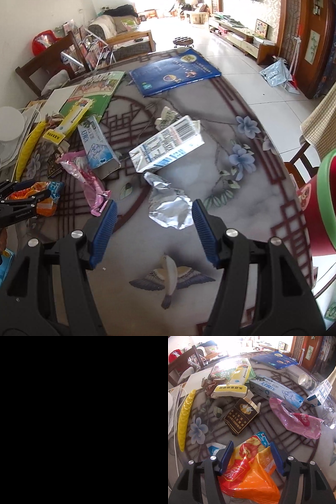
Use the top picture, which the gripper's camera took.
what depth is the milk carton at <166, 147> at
0.23 metres

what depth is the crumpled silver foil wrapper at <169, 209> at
0.21 metres

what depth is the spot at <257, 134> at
0.30 metres

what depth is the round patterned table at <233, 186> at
0.26 metres

